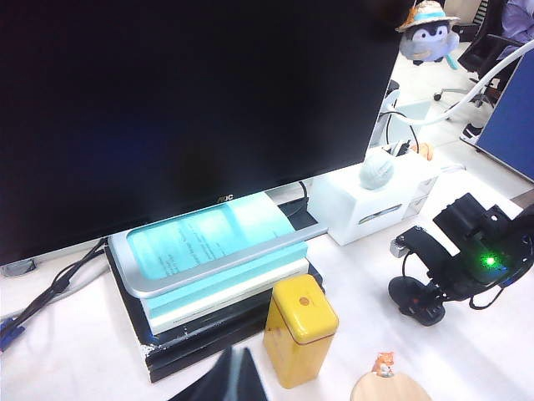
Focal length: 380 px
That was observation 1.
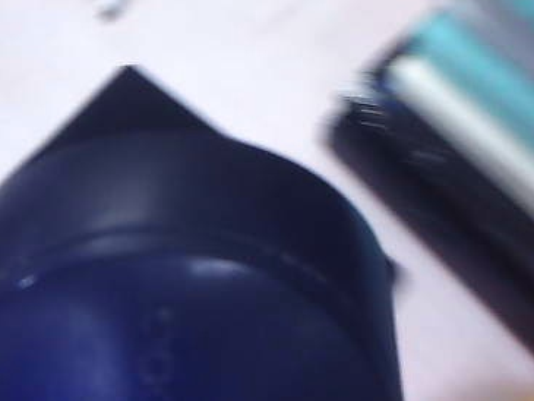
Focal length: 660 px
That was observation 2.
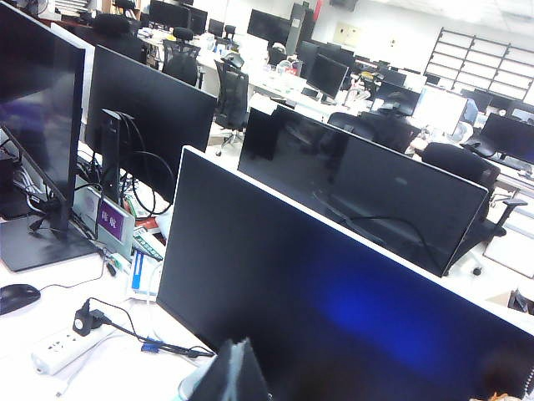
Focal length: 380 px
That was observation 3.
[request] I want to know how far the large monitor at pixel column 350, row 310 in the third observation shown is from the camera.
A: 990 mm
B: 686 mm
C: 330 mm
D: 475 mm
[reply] D
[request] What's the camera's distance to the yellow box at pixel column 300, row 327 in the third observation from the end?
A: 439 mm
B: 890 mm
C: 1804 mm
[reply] A
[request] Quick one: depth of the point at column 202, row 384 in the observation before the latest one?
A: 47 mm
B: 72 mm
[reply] B
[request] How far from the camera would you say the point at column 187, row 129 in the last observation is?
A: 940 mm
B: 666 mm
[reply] A
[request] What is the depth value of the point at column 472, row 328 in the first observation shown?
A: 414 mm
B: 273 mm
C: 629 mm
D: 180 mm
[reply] C
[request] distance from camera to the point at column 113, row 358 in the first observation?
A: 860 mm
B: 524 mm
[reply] B
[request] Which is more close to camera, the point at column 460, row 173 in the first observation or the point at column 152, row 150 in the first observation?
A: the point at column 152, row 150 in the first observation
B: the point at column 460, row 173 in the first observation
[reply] A
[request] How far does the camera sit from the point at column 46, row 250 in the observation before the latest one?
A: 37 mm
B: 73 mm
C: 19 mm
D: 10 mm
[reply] B
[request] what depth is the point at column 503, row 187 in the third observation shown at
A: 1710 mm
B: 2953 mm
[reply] B
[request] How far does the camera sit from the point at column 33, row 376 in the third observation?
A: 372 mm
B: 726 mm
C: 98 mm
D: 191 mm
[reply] B
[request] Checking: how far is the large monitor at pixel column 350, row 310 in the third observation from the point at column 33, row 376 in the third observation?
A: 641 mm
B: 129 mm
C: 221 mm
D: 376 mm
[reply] A
